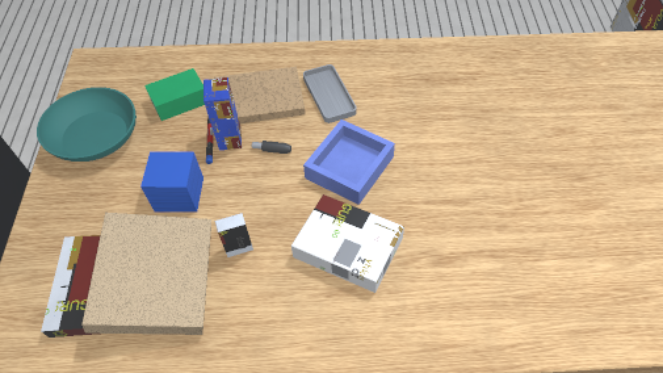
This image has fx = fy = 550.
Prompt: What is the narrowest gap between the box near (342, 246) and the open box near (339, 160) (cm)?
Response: 2.1 centimeters

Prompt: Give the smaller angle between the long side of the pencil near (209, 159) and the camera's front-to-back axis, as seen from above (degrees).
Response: 2°

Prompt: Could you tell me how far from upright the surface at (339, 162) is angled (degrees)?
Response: 90°

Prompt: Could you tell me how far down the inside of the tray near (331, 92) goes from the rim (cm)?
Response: 0.8 centimeters

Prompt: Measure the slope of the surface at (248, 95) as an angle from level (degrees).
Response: 0°

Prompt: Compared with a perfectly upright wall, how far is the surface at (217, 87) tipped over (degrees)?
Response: 90°

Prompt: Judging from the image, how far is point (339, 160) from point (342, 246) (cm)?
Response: 13.6 centimeters

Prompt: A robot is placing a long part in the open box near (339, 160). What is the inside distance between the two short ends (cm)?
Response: 7.1 centimeters

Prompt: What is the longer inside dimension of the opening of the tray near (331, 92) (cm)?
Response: 9.3 centimeters

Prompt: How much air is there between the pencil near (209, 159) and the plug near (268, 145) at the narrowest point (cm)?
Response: 5.0 centimeters

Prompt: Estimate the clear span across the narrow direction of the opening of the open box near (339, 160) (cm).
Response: 6.2 centimeters

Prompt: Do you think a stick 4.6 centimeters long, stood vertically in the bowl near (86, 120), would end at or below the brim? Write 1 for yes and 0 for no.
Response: 0

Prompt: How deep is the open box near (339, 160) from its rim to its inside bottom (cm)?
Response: 1.9 centimeters

